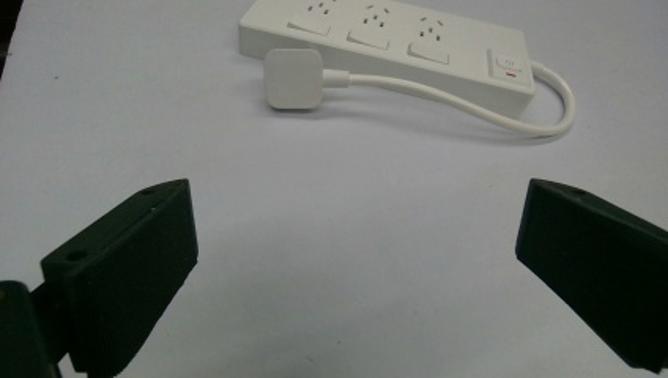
Query: Could you estimate how far the strip @ column 382, row 43 is from the camera?
Result: The depth of the strip @ column 382, row 43 is 0.243 metres.
Query: Which is the more distant of the spot at pixel column 57, row 174 and the spot at pixel column 81, row 82?
Result: Of the spot at pixel column 57, row 174 and the spot at pixel column 81, row 82, the more distant from the viewpoint is the spot at pixel column 81, row 82.
Query: Find the depth of the spot at pixel column 396, row 54.
Result: Measured from the camera, the spot at pixel column 396, row 54 is 0.239 metres away.
